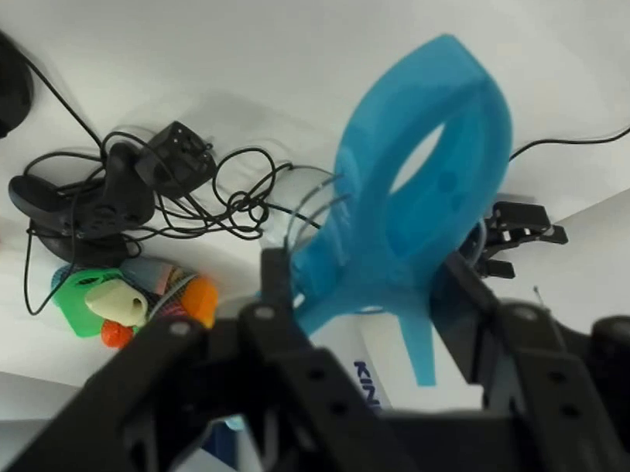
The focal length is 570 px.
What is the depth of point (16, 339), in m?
1.041
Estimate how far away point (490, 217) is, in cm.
68.0
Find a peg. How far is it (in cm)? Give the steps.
Pixel: (396, 230)
Edge pixels: (335, 176), (476, 224)
Span in the image = √((476 - 335)² + (224 - 176)²) = 149 px
Real span ≈ 3.9 cm
Distance = focal length · real span / span in the image = 570 · 3.9 / 149 = 14.9 cm
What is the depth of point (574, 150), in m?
0.621
